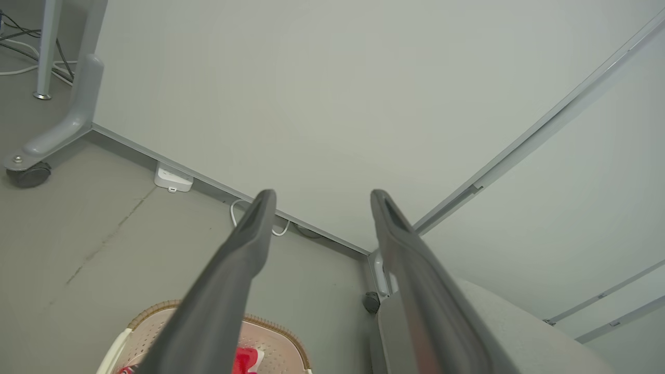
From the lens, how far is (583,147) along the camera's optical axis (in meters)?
0.725

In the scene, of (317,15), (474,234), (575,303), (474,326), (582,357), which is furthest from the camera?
(575,303)

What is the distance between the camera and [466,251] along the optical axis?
0.971 m

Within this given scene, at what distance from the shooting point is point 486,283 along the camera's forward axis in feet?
3.639

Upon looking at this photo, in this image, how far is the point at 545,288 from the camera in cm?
116.8

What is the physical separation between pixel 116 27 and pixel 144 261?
492mm

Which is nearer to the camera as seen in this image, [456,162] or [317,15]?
[317,15]

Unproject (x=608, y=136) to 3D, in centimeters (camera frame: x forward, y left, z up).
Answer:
(70.7, -81.2, 12.3)

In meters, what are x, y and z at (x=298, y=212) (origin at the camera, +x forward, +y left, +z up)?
(0.808, 0.107, -0.108)

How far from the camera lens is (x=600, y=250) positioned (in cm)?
102.1

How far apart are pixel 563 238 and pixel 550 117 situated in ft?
1.921

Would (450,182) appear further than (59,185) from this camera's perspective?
Yes

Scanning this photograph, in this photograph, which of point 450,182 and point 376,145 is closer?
point 376,145

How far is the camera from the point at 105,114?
1.952 ft

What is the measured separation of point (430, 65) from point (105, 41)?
709 millimetres

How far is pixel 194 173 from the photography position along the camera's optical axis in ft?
2.300

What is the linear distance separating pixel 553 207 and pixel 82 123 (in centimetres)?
141.6

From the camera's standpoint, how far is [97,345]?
396mm

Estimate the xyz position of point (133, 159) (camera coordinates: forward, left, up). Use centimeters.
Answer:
(69.5, 55.6, 5.2)

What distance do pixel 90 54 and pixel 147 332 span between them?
576 mm

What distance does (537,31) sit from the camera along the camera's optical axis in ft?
1.793

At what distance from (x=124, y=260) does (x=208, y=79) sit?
1.401ft

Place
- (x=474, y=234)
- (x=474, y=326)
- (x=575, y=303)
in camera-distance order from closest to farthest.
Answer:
(x=474, y=326)
(x=474, y=234)
(x=575, y=303)
